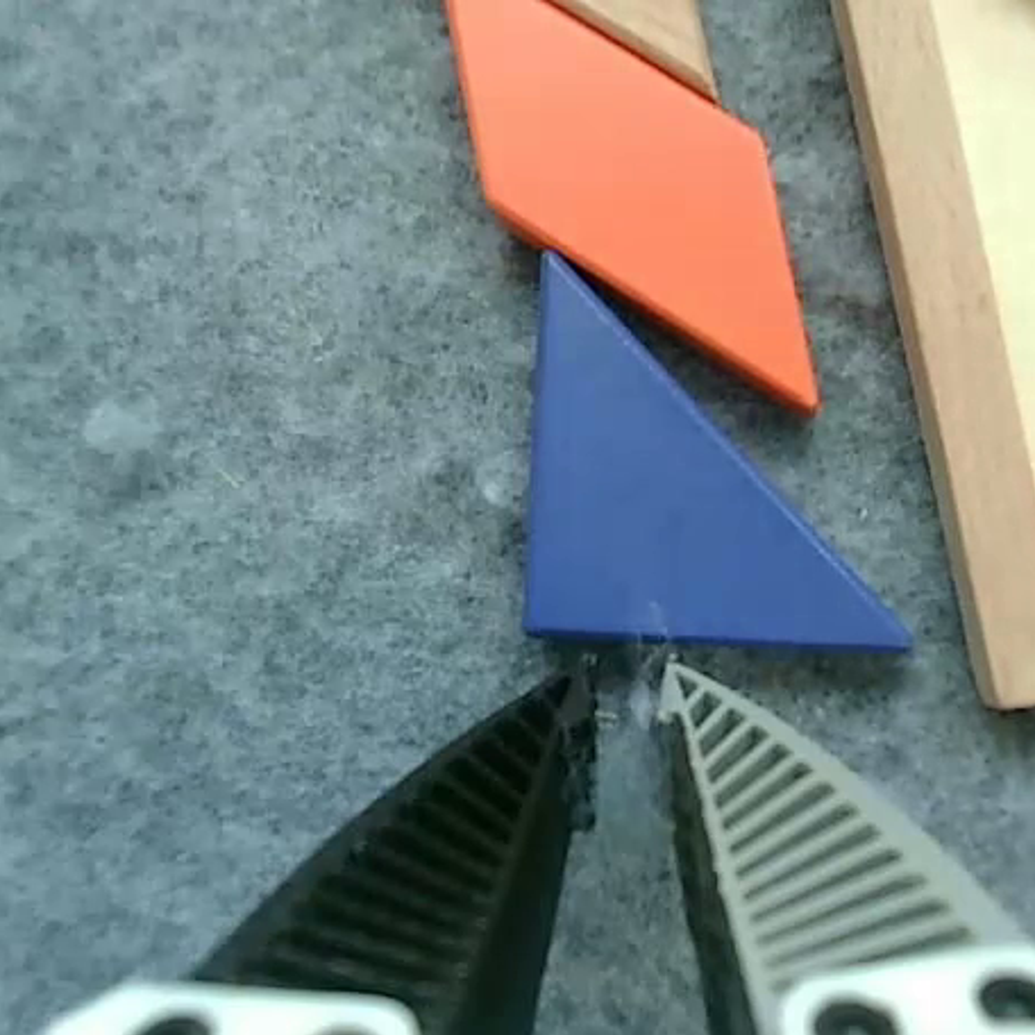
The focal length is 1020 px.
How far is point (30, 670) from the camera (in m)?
0.14
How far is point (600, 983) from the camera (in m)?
0.13
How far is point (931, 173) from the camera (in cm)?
12.5
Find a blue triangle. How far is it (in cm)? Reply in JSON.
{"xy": [661, 539], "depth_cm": 12.3}
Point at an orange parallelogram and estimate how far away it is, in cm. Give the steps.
Position in the image: (620, 171)
Endpoints: (590, 271), (700, 97)
Size in pixels = √((700 − 590)² + (271 − 97)²) = 206 px
True size ≈ 2.5 cm
Depth = focal length × true size ÷ size in pixels = 1020 × 2.5 ÷ 206 = 12.4 cm
